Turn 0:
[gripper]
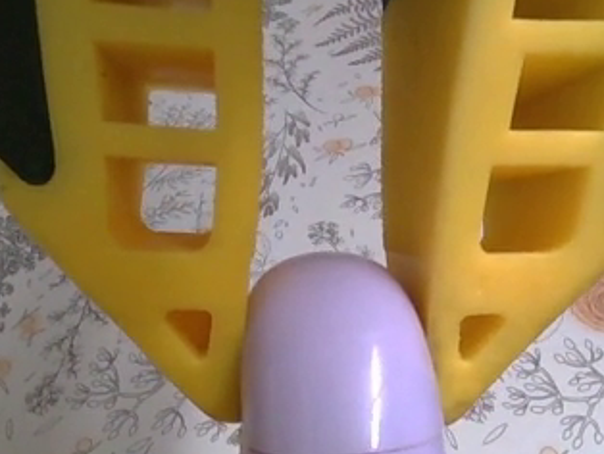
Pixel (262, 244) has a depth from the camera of 412 millimeters.
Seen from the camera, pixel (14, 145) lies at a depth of 71 millimeters.
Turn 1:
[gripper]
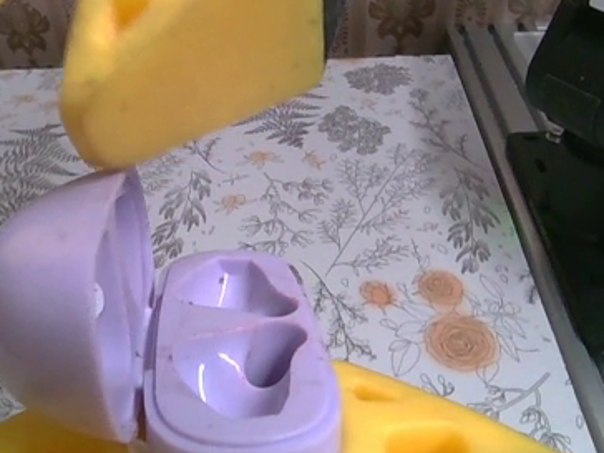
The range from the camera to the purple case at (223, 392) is 67 millimeters.
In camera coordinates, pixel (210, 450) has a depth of 59 millimeters.
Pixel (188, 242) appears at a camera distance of 447 millimeters.
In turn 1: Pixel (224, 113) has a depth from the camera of 84 millimeters.
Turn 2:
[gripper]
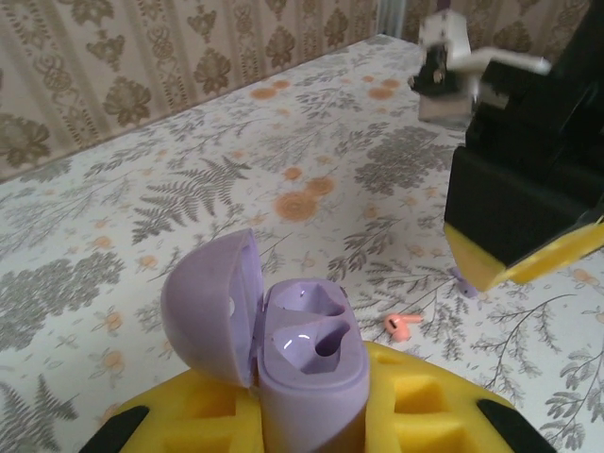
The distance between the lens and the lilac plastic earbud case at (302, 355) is 71 millimeters.
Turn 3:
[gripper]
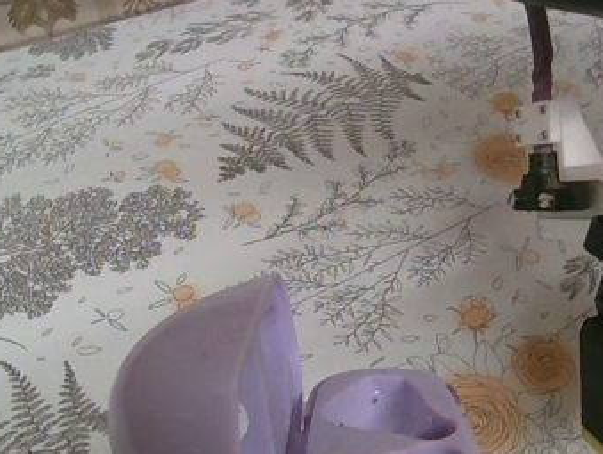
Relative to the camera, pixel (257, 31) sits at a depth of 510 millimeters.
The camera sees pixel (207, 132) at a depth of 426 millimeters.
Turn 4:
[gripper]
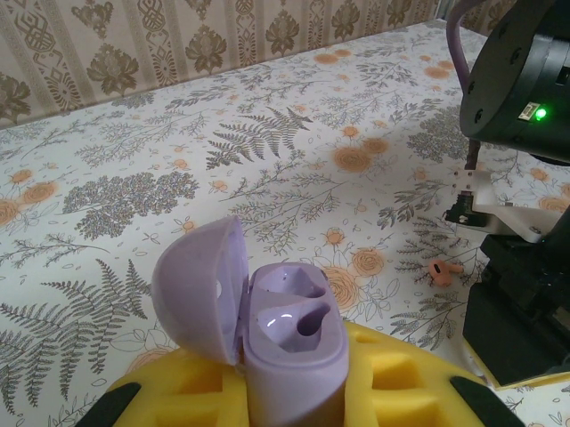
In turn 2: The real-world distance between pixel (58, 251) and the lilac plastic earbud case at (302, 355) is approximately 367 millimeters.
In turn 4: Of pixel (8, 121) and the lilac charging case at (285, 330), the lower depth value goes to the lilac charging case at (285, 330).
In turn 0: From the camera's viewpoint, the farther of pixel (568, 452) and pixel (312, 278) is pixel (568, 452).
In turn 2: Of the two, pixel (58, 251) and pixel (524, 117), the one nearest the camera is pixel (524, 117).
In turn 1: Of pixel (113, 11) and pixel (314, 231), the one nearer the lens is pixel (113, 11).
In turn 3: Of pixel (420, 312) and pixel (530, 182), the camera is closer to pixel (530, 182).
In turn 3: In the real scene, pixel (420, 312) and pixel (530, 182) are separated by 94 millimeters, point to point.
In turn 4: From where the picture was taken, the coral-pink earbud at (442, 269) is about 288 millimeters away.
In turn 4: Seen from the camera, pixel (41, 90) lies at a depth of 457 millimeters.
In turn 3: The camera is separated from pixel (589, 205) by 236 millimeters.
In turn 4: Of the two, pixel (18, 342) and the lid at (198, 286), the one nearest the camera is the lid at (198, 286).
